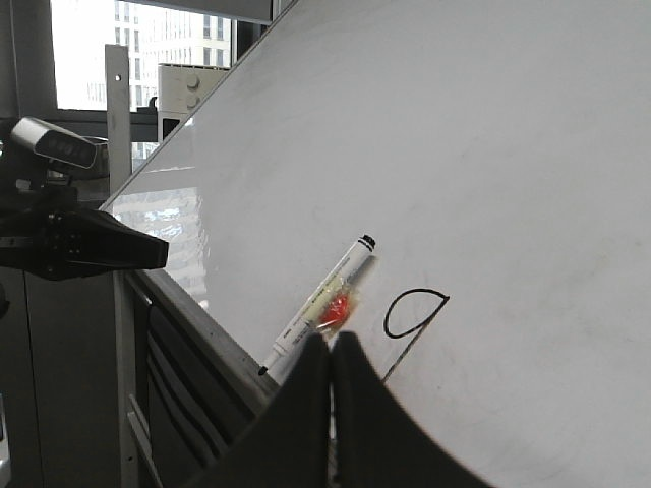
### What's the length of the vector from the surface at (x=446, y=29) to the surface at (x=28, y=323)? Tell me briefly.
971 millimetres or so.

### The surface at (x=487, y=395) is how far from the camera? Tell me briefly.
Maybe 297 millimetres.

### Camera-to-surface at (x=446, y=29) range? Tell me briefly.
Somewhere near 571 millimetres.

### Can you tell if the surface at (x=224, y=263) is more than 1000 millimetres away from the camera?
No.

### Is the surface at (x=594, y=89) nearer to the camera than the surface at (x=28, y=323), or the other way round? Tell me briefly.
Looks like the surface at (x=594, y=89).

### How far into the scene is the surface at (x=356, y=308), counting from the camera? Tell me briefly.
Somewhere near 397 millimetres.

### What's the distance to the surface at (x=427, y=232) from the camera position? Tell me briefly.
Depth: 402 millimetres.

